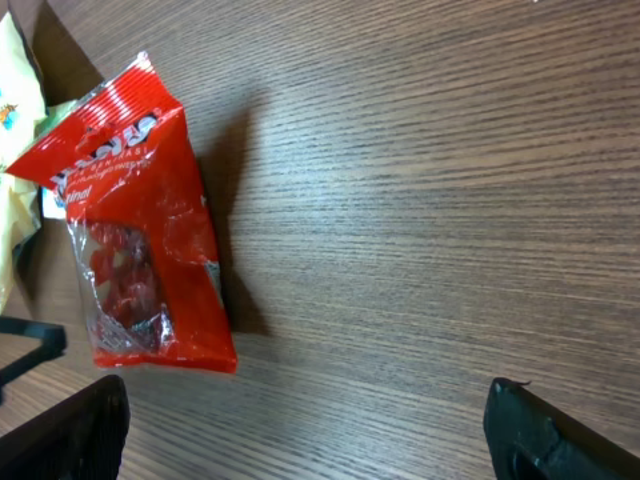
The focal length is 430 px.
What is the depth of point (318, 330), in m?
0.202
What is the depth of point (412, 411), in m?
0.177
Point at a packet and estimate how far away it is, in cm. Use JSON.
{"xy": [114, 159], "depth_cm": 20.7}
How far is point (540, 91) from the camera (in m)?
0.142
